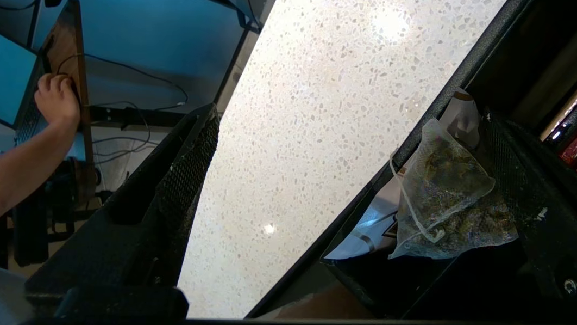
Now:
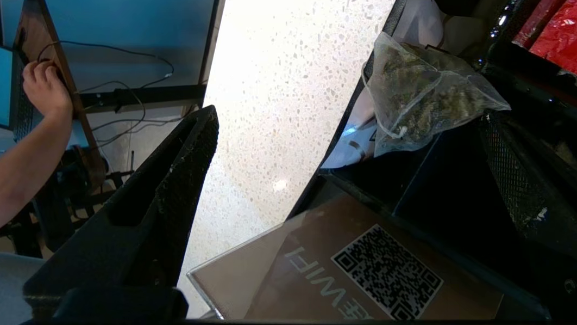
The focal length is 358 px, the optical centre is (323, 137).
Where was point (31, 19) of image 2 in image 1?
[63, 29]
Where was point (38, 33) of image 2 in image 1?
[65, 43]
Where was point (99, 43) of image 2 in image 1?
[122, 61]
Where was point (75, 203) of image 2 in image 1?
[57, 216]
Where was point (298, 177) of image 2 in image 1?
[292, 243]
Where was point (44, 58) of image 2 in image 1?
[63, 72]
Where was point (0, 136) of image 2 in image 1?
[1, 133]
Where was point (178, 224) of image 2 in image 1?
on the gripper
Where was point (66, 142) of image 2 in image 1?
[65, 152]
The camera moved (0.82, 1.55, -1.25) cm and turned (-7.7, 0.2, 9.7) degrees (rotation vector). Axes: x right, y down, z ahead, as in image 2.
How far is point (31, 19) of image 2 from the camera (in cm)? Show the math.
Same point in image 1: (63, 29)
Lens distortion: small
With the camera's turn undone = (63, 29) rotated by (7.7, -0.2, -9.7) degrees = (31, 23)
Shift in y = 23 − 19 = 4 px, too small to triangulate
Depth by eye ≈ 89.8 cm
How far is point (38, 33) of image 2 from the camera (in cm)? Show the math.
Same point in image 1: (65, 43)
Lens distortion: small
With the camera's turn undone = (65, 43) rotated by (7.7, -0.2, -9.7) degrees = (37, 37)
Shift in y = 37 − 33 = 4 px, too small to triangulate
Depth by eye ≈ 88.1 cm
